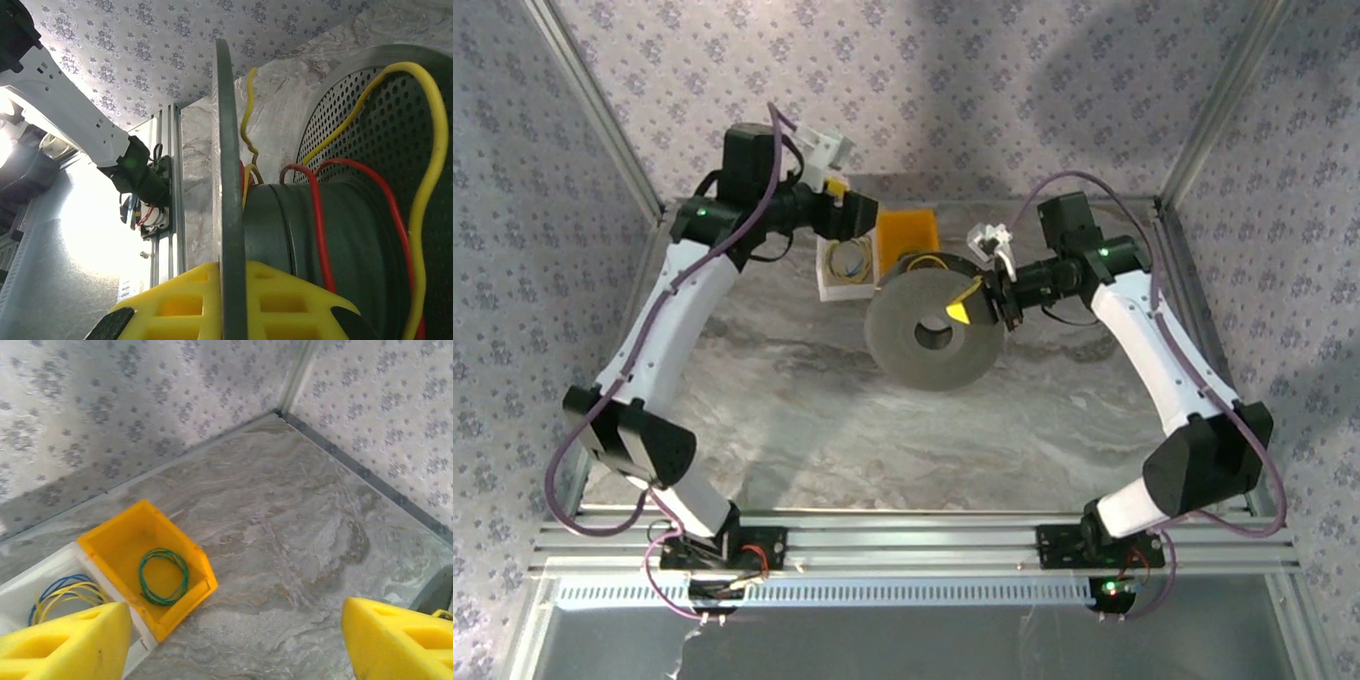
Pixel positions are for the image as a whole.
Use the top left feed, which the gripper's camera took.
Q1. If I'm looking through this camera, how far away is the point at (25,76)?
A1. In camera coordinates, the point at (25,76) has a depth of 0.343 m.

Q2. Determine whether the point at (12,151) or the point at (397,282) is closer to the camera.
A2. Of the point at (12,151) and the point at (397,282), the one in front from the camera's view is the point at (397,282).

Q3. How far is the point at (259,42) from me, looking through this camera?
A3. The distance from the camera to the point at (259,42) is 0.721 m.

Q4. Which has the larger distance to the camera, the point at (131,314) or the point at (286,33)?
A4. Between the point at (131,314) and the point at (286,33), the more distant from the lens is the point at (286,33).

